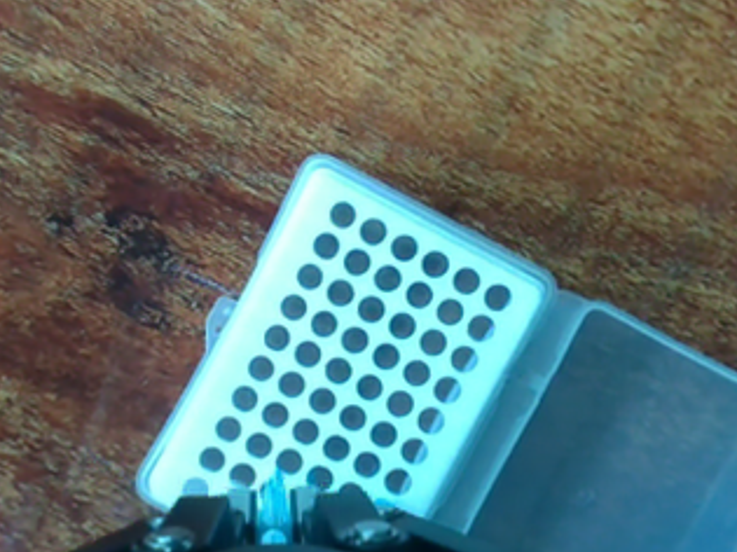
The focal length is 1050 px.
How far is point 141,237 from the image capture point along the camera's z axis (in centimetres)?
37.2

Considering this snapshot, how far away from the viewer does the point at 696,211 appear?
1.236 feet

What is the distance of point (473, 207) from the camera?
0.37 meters

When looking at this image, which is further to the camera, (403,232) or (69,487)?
(69,487)

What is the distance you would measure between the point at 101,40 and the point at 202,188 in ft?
0.21

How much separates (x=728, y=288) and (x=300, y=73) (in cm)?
16.7

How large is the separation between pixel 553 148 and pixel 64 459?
20.6cm

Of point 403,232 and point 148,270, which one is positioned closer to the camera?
point 403,232

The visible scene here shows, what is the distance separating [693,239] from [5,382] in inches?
9.78

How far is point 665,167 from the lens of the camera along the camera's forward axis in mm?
375

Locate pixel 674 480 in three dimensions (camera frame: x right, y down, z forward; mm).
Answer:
(105, 70, 379)

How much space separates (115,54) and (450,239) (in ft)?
0.46

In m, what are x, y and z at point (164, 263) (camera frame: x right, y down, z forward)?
(-0.073, -0.004, 0.373)

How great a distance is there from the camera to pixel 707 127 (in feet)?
1.23

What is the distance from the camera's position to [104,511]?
0.38 metres

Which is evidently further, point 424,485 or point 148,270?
point 148,270

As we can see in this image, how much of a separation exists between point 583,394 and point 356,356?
9.4 centimetres

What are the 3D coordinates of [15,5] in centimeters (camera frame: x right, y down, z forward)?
(-12.5, -9.6, 36.4)

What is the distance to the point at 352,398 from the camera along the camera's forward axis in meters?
0.32

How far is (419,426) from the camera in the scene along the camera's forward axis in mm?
323

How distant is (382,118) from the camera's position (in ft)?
1.22
